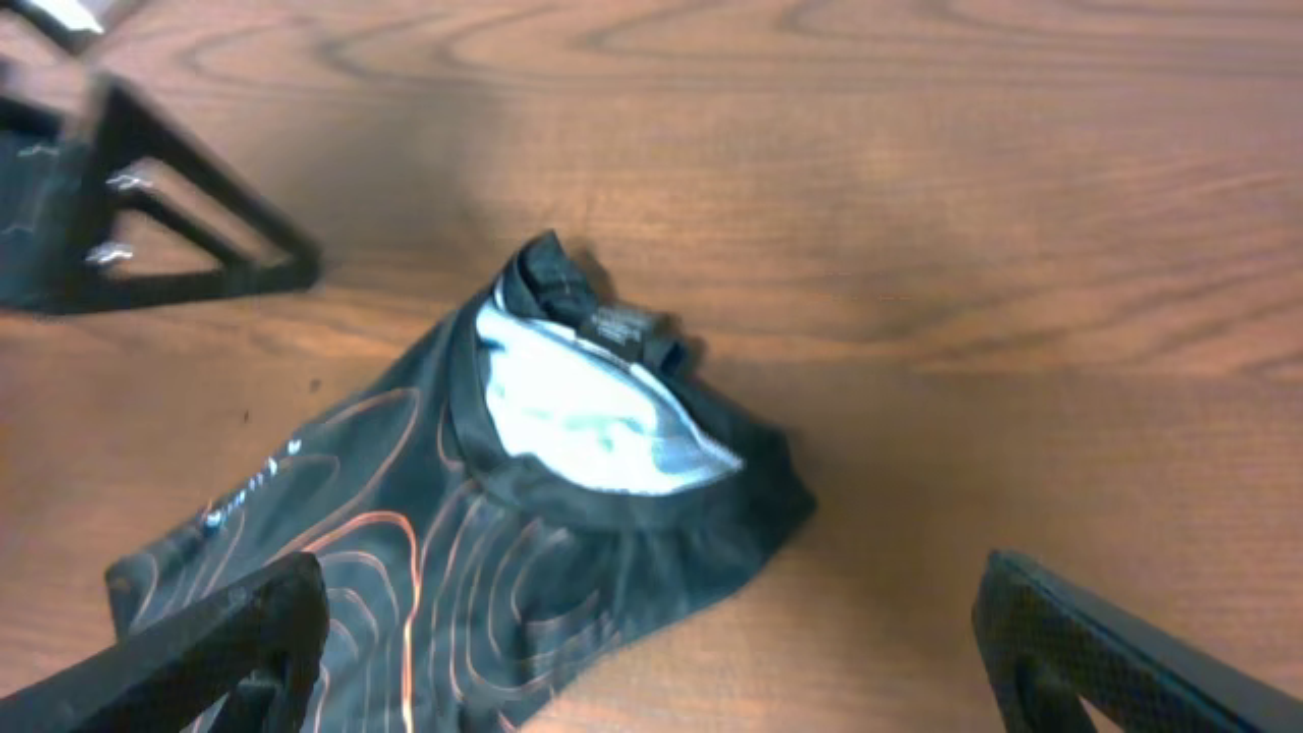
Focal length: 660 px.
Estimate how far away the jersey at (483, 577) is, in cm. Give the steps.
True span ~ 15.7 cm
Endpoints: (346, 400), (565, 683)
Span in the image = sqrt((565 - 346)**2 + (683 - 400)**2) = 358 px
Depth = focal length * true span / span in the image = 660 * 15.7 / 358 = 28.9 cm
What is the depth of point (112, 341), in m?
0.369
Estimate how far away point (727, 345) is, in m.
0.327
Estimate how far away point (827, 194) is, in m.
0.363
